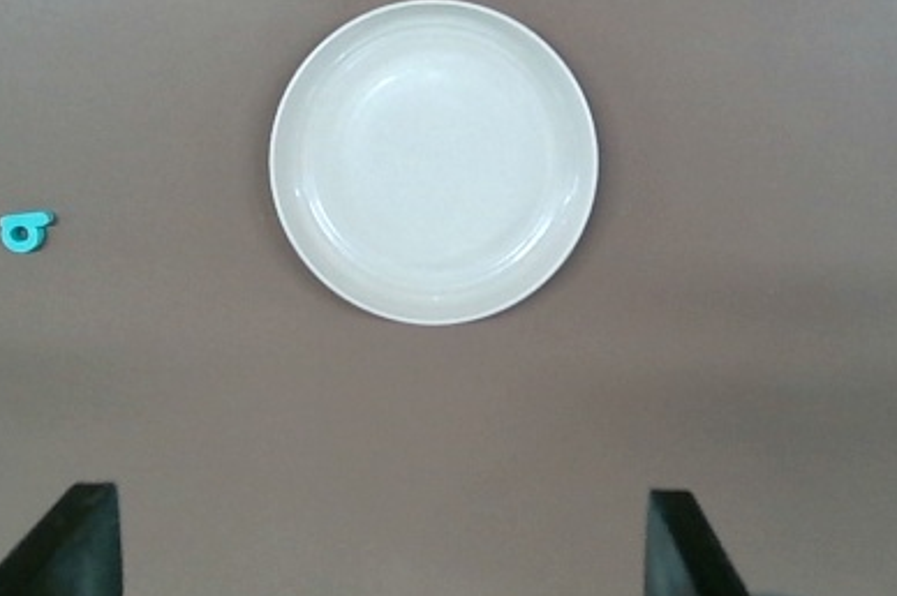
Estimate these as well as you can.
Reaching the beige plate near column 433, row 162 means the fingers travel 0.00 m right, 0.03 m up and 0.40 m forward.
